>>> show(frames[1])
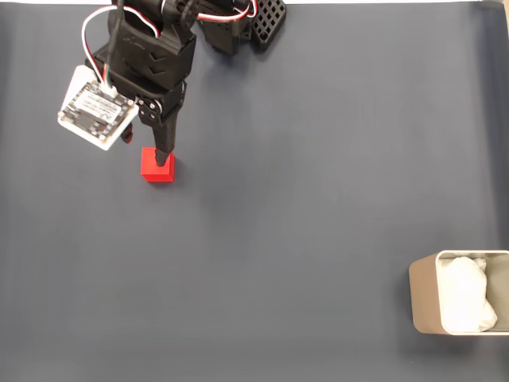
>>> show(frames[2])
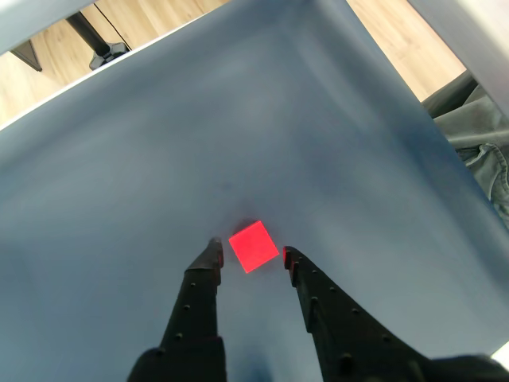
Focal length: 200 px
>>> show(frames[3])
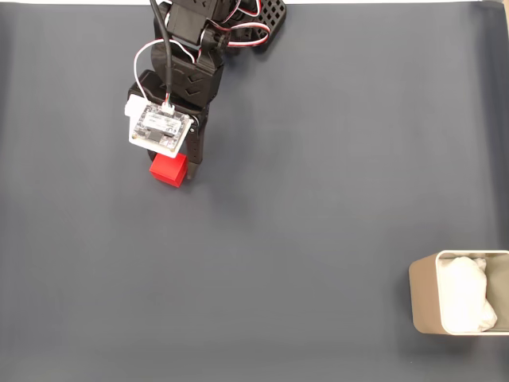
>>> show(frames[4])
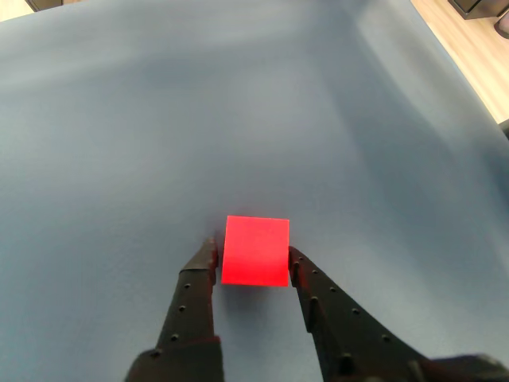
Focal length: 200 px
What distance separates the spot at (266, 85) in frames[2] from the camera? ~7.7 in.
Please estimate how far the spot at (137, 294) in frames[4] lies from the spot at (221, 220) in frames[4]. ~2.9 in.
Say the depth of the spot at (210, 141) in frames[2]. ~7.4 in.
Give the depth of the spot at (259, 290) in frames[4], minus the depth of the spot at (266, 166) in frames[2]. -1.9 in.
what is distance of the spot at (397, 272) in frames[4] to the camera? ~5.8 in.
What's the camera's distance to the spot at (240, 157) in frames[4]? ~6.5 in.
